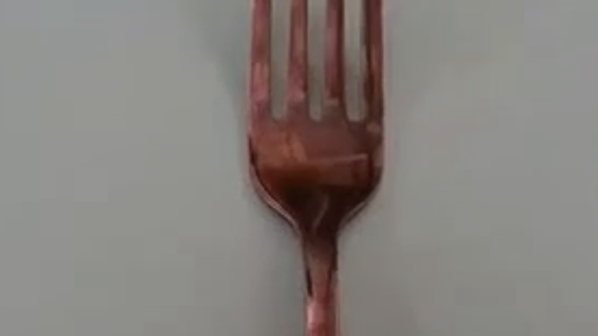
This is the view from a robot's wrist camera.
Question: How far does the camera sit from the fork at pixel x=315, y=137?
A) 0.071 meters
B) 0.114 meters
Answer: B)

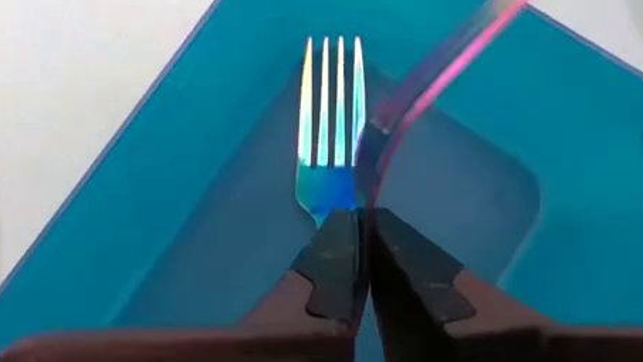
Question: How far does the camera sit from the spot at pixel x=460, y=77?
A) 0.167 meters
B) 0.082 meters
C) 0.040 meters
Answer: A)

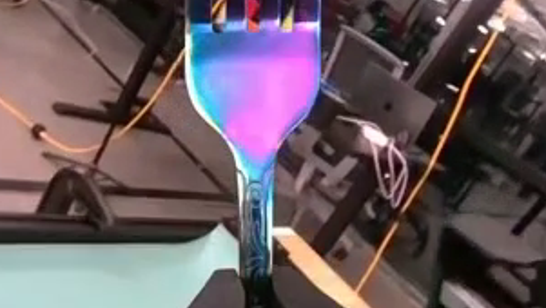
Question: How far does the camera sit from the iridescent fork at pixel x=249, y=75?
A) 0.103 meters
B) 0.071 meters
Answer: A)

